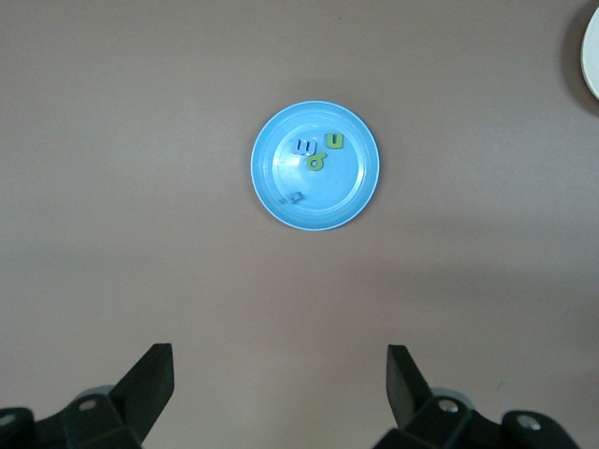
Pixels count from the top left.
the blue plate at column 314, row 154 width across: 19.8 cm
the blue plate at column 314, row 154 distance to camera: 57.3 cm
